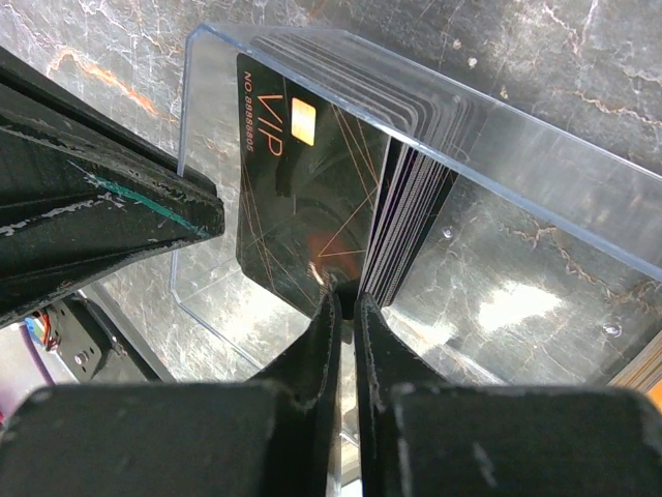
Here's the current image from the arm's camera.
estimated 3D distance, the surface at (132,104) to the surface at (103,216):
13.9 cm
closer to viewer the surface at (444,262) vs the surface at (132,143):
The surface at (132,143)
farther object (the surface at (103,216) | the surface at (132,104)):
The surface at (132,104)
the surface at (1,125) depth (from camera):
9.4 cm
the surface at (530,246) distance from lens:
14.4 cm
